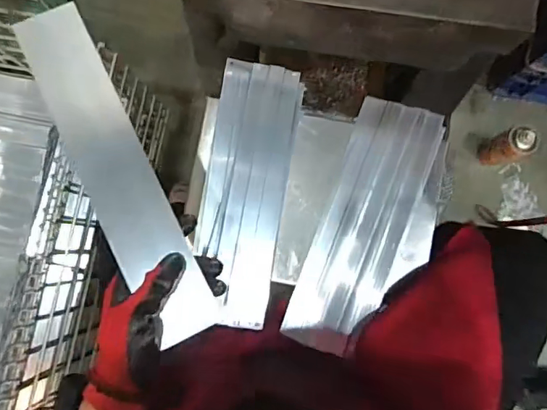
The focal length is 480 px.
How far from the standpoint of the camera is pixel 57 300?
2.519 feet

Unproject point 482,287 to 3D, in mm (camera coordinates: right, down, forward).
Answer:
(238, 94, 559)

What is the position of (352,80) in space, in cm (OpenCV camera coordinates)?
(18.1, -28.7, 111.9)

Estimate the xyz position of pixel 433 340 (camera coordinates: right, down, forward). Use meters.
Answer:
(0.182, 0.155, 0.557)

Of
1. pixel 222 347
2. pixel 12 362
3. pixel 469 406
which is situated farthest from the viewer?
pixel 12 362

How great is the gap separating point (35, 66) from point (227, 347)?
37.2cm

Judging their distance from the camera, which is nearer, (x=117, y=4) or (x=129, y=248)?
(x=129, y=248)

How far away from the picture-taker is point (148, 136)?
38.93 inches

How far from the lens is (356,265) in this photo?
62.0 centimetres

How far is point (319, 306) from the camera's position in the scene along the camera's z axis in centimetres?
62.2

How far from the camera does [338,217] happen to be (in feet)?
2.071

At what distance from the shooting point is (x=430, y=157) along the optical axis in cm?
63.3

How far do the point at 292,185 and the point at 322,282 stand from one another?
0.132 meters

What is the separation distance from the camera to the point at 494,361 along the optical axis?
53.0cm

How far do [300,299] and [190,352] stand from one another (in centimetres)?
15.3

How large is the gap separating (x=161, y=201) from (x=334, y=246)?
27.0 centimetres

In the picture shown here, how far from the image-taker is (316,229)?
2.091 ft

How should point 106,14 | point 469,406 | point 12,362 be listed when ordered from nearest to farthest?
point 469,406, point 12,362, point 106,14

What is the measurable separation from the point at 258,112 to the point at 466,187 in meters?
0.782

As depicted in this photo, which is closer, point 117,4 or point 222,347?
point 222,347

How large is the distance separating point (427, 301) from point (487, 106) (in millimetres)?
750

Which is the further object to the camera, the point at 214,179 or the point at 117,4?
the point at 117,4

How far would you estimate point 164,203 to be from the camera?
1.435 feet
